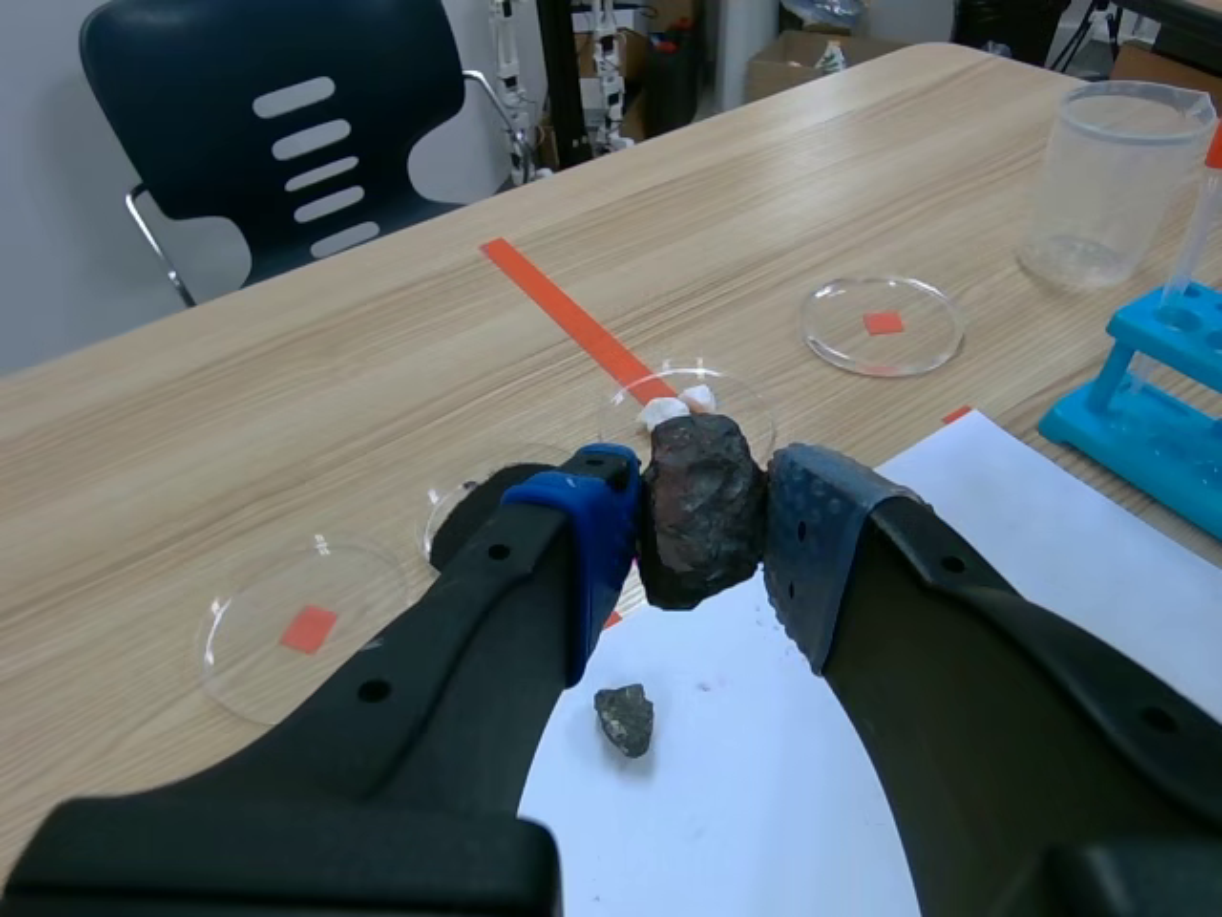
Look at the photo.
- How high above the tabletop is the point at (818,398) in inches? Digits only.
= 0.0
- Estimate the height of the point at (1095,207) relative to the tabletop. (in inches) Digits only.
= 2.1
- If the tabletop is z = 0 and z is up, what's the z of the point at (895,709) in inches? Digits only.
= 6.7
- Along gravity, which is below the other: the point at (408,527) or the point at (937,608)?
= point at (408,527)
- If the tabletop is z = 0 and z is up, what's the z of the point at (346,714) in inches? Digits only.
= 8.1
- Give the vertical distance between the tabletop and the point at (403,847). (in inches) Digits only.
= 8.6
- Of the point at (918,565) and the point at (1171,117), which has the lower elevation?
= point at (1171,117)
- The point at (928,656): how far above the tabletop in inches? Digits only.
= 7.2
